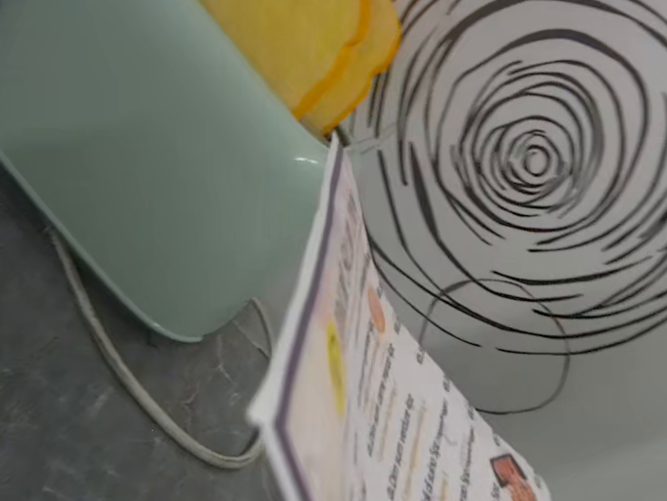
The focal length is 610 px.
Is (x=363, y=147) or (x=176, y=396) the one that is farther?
(x=363, y=147)

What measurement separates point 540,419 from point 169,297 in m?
0.31

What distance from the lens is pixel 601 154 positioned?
41.0 centimetres

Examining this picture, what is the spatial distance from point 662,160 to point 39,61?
0.39m

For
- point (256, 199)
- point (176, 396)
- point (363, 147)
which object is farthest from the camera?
point (363, 147)

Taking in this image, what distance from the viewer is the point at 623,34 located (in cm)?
38.1

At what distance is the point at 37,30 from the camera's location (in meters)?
0.35

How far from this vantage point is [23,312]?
0.35 m

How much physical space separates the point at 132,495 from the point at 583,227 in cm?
33.4

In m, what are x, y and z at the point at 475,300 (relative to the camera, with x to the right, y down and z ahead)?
(0.111, 0.037, 0.472)

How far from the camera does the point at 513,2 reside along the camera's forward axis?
395 millimetres

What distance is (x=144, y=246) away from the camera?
362 millimetres

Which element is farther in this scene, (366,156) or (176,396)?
(366,156)

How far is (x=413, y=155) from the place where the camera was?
44.7 centimetres

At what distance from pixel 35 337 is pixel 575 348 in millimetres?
374

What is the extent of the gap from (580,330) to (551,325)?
21 millimetres

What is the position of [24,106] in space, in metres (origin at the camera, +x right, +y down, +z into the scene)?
(-0.180, -0.078, 0.362)

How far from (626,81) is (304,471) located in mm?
393

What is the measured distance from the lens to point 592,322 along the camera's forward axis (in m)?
0.45

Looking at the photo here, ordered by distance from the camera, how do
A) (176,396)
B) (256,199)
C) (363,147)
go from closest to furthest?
1. (256,199)
2. (176,396)
3. (363,147)

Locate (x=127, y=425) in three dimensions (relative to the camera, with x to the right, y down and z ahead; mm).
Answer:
(-118, 95, 351)

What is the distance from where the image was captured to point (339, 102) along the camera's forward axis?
38.3 centimetres
